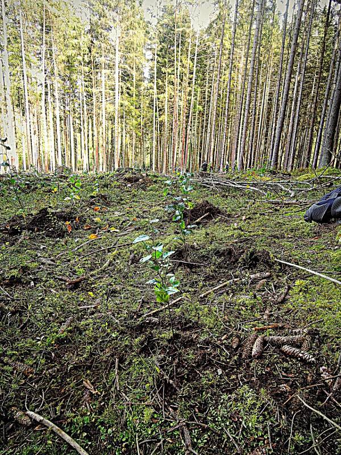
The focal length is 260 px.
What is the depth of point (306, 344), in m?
1.657
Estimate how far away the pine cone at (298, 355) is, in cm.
159.5
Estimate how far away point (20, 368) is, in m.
1.697
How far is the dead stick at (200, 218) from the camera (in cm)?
443.9
